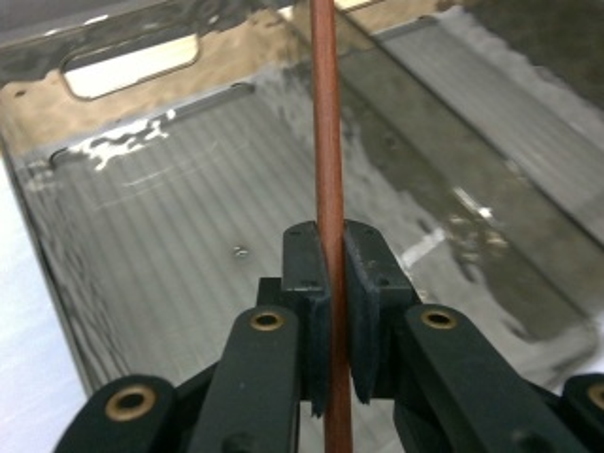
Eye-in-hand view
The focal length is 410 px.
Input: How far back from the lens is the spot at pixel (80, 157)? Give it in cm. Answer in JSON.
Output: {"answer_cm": 26.2}
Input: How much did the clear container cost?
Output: I can't tell from the photo.
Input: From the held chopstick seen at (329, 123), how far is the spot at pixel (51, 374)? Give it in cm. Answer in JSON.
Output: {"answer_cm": 18.7}
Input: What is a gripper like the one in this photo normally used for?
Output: It is normally used for grabbing, holding and moving objects.
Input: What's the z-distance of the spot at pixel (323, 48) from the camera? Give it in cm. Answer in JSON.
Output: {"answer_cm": 10.1}
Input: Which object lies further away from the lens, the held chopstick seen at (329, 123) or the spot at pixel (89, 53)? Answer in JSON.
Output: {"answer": "spot at pixel (89, 53)"}
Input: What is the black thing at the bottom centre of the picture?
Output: It's a black robotic-style gripper with two jaws.
